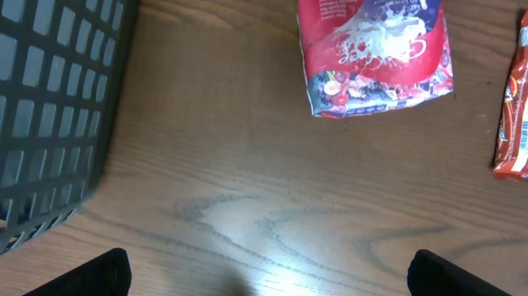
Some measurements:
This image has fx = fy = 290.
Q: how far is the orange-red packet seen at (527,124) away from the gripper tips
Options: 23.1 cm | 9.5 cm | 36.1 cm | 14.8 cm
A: 36.1 cm
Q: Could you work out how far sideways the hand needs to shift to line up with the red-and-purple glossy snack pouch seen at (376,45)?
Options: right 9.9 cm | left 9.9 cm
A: right 9.9 cm
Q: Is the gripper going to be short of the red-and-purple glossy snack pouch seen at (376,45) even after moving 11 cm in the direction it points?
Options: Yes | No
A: Yes
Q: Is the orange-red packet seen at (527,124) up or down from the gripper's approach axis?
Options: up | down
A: down
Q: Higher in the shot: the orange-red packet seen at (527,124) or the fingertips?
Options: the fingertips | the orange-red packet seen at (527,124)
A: the orange-red packet seen at (527,124)
